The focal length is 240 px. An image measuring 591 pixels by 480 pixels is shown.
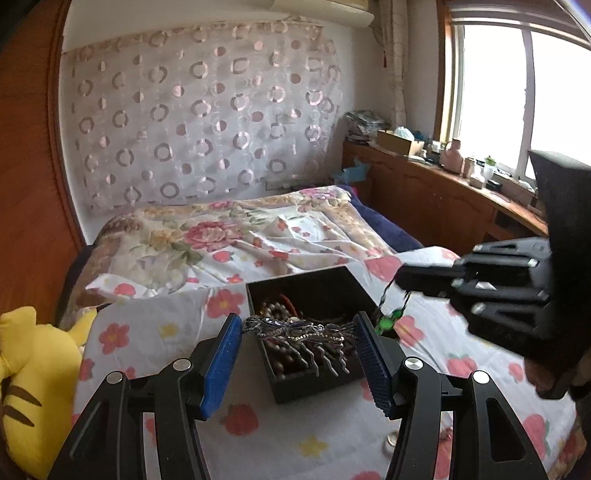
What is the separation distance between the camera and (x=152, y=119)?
4.685ft

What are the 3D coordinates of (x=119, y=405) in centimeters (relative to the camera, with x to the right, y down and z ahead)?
(-5.2, 4.7, 4.4)

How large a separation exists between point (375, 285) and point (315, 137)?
1.91 metres

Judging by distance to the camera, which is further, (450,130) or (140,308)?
(450,130)

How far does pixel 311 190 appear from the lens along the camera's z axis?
1.43 metres

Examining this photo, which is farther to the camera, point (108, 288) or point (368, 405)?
point (108, 288)

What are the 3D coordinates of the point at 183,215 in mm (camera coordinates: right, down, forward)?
(-573, -134, 1144)

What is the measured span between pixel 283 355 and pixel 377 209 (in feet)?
6.03

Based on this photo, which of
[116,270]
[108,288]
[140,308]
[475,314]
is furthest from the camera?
[116,270]

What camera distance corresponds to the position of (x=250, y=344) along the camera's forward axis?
0.26m

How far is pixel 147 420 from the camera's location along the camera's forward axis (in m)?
0.16

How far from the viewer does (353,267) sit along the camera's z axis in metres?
0.39

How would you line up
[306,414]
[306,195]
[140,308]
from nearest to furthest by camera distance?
[306,414] < [140,308] < [306,195]

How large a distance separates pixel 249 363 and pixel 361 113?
2.33 meters

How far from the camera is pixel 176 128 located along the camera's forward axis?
5.075 feet

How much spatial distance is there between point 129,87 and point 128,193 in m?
0.86

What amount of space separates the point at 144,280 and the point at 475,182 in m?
1.73

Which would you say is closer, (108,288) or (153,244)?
(108,288)

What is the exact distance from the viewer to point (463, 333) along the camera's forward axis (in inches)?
10.36

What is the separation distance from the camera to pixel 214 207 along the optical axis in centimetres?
125.4

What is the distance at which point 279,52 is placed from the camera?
151.5cm

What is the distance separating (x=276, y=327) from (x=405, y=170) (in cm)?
172.6

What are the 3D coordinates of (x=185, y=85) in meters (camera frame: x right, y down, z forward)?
(-0.816, -1.167, 1.408)
